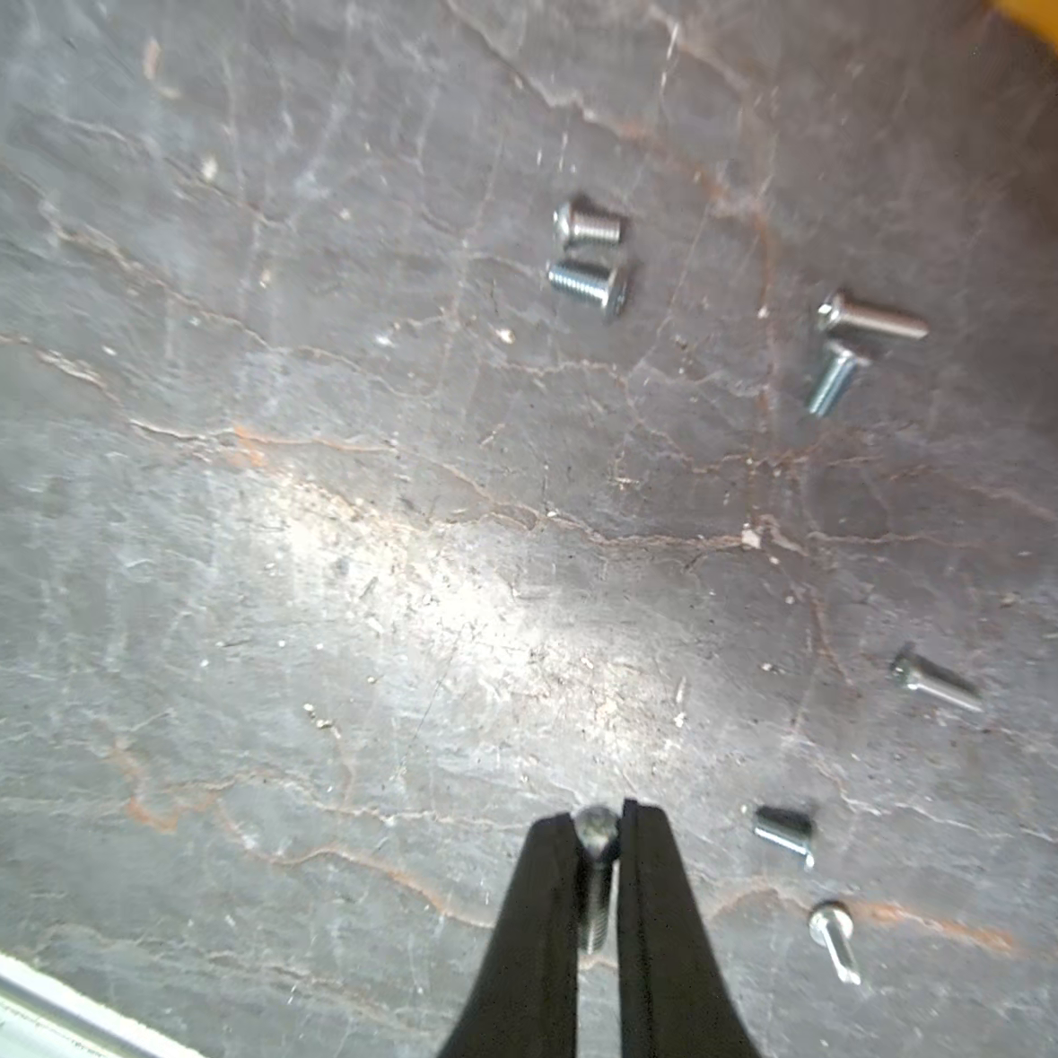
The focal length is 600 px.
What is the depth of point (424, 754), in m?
0.158
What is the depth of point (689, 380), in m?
0.137
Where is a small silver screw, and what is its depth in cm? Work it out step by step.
Pixel: (599, 285)
Edge pixels: (551, 284), (625, 294)
Span in pixels = √((625 − 551)² + (294 − 284)²) = 75 px
True span ≈ 1.6 cm
Distance from the camera = focal length × true span / span in pixels = 600 × 1.6 / 75 = 12.8 cm
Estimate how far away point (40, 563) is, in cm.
14.9
